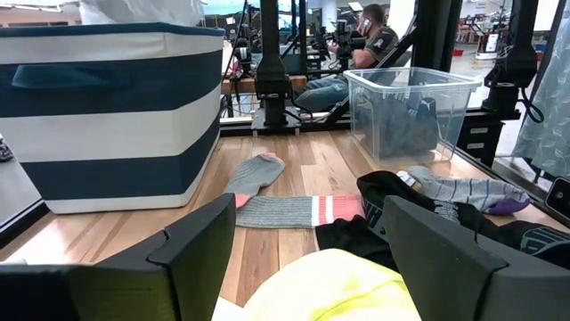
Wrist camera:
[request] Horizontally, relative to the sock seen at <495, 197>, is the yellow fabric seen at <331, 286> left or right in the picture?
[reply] left
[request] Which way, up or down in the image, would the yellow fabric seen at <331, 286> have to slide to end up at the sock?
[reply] up
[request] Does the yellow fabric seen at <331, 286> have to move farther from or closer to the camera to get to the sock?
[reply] farther
